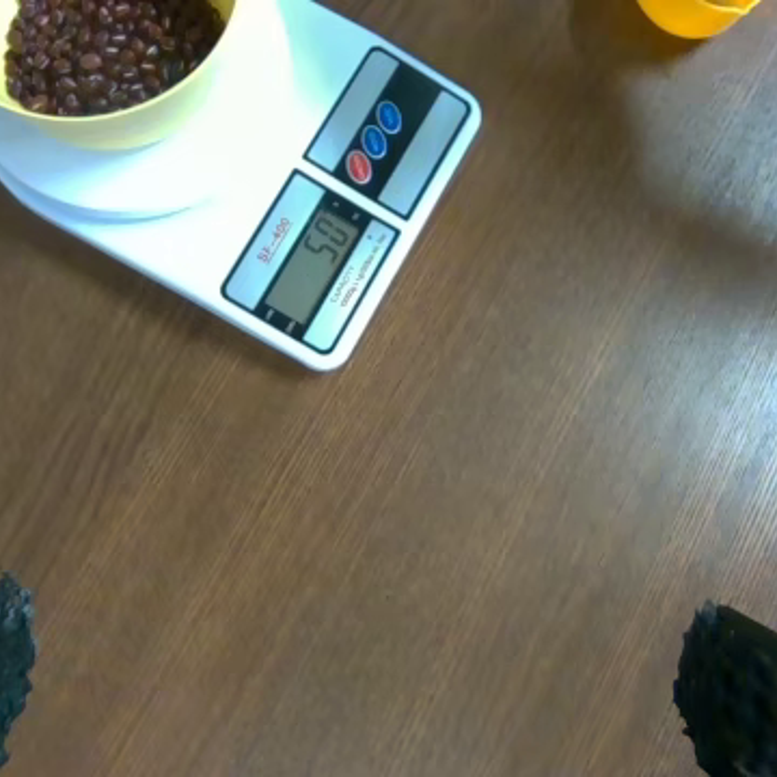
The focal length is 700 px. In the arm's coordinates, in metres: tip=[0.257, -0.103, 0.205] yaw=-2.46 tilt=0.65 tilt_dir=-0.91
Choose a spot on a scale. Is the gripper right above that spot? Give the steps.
Scale: pixel (264, 212)
Spot straight below the gripper: (356, 560)
Error right in the image ≈ -0.043 m
Error up in the image ≈ 0.151 m
Image right, in the arm's axes = (cos(yaw), sin(yaw)) = (cos(-2.46), sin(-2.46)) = (-0.777, -0.630)
Image up, in the arm's axes = (-sin(yaw), cos(yaw)) = (0.630, -0.777)
Move = error right · image right + error up · image up = -0.043 · (-0.777, -0.630) + 0.151 · (0.630, -0.777) = (0.129, -0.090) m
New position = tip + move = (0.257, -0.103) + (0.129, -0.090) = (0.386, -0.193) m
Distance to move = √(0.129² + (-0.090)²) = 0.157 m
Lined up (within 0.02 m)? 0.157 ≥ 0.02, so no
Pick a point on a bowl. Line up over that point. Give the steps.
Bowl: pixel (139, 119)
Spot straight below the gripper: (356, 560)
Error right in the image ≈ -0.084 m
Error up in the image ≈ 0.162 m
Image right, in the arm's axes = (cos(yaw), sin(yaw)) = (cos(-2.46), sin(-2.46)) = (-0.777, -0.630)
Image up, in the arm's axes = (-sin(yaw), cos(yaw)) = (0.630, -0.777)
Move = error right · image right + error up · image up = -0.084 · (-0.777, -0.630) + 0.162 · (0.630, -0.777) = (0.167, -0.073) m
New position = tip + move = (0.257, -0.103) + (0.167, -0.073) = (0.424, -0.176) m
Distance to move = √(0.167² + (-0.073)²) = 0.182 m
Lined up to begin with (within 0.02 m)? 0.182 ≥ 0.02, so no
